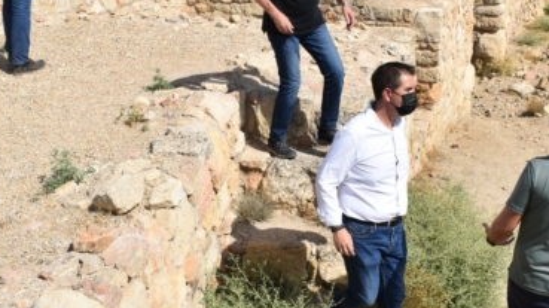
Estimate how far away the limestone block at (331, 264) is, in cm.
457.0
